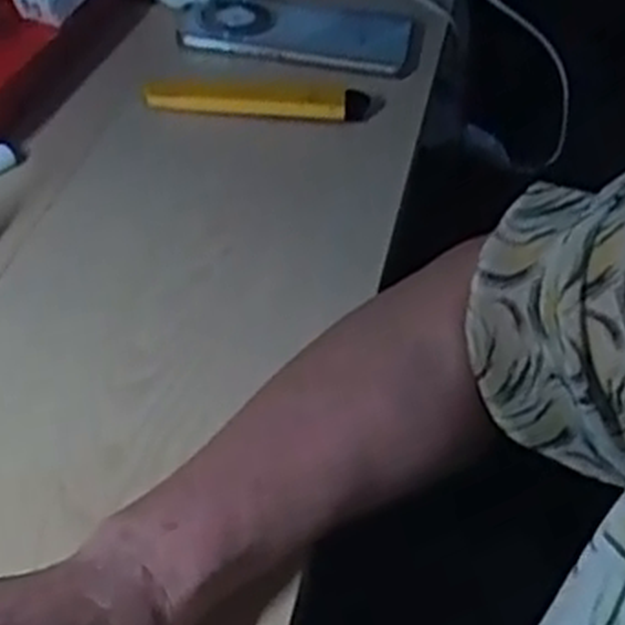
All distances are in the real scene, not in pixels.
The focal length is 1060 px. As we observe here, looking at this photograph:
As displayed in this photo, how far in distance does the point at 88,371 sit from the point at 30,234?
12.2 centimetres

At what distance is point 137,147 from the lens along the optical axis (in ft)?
2.238

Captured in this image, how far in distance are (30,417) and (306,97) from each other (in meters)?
0.328

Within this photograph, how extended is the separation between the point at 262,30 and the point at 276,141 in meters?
0.170

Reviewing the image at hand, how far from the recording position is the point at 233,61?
0.777 m

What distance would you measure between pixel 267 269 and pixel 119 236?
8.8 centimetres

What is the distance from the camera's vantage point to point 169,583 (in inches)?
14.88

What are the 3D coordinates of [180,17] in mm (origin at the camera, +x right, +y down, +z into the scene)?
(-104, -231, 823)

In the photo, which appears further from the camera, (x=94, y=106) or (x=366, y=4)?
(x=366, y=4)

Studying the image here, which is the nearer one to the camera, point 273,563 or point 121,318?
point 273,563

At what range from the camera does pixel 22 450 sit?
47.0 centimetres

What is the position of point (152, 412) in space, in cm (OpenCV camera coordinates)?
(-7.6, 4.7, 50.0)

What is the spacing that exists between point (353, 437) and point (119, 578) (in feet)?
0.373

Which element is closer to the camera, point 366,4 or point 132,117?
point 132,117

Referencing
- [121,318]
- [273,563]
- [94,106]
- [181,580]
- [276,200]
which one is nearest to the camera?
[181,580]

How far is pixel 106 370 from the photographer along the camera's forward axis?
51.6 centimetres

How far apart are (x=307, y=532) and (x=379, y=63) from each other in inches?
17.99

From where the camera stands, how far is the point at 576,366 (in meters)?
0.427

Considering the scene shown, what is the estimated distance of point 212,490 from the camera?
0.410 m

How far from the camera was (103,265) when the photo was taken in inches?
22.92

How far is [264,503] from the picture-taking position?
411mm

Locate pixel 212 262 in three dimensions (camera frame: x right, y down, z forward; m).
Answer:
(-0.056, -0.028, 0.595)

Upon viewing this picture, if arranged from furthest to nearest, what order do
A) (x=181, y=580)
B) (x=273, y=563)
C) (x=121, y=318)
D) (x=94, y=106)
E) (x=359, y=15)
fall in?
1. (x=359, y=15)
2. (x=94, y=106)
3. (x=121, y=318)
4. (x=273, y=563)
5. (x=181, y=580)
